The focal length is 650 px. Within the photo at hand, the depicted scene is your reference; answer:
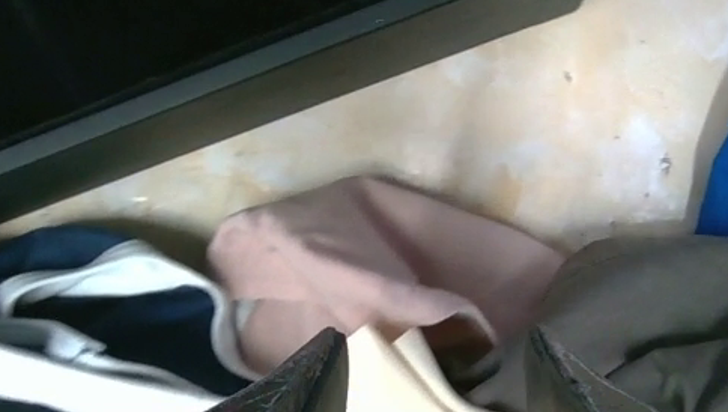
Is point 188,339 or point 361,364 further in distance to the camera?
point 188,339

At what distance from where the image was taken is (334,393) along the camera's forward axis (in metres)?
0.127

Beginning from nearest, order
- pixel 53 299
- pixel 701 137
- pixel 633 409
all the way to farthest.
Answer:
pixel 633 409 < pixel 701 137 < pixel 53 299

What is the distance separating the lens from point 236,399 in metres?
0.101

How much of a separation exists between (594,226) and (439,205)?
0.054 meters

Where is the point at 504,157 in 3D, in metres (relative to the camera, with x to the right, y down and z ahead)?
(0.048, -0.016, 0.219)

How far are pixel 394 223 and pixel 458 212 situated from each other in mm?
21

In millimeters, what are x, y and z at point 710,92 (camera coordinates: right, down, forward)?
(114, -38, 203)

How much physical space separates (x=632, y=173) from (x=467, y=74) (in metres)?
0.065

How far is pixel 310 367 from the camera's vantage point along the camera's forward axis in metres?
0.114

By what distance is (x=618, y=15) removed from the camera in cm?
20.7

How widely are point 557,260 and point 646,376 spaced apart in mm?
46

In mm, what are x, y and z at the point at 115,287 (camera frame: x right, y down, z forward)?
(-81, 28, 226)

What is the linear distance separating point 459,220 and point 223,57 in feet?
0.306

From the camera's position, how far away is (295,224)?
19.6 centimetres

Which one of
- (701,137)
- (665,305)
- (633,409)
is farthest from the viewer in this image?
(701,137)

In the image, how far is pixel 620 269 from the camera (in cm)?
18.5

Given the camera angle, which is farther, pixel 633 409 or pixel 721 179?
pixel 721 179

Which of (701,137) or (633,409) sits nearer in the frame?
(633,409)

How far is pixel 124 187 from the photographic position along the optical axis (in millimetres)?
247

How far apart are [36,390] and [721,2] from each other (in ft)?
0.813

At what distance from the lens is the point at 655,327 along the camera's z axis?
18.5cm

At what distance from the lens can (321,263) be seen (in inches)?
7.49
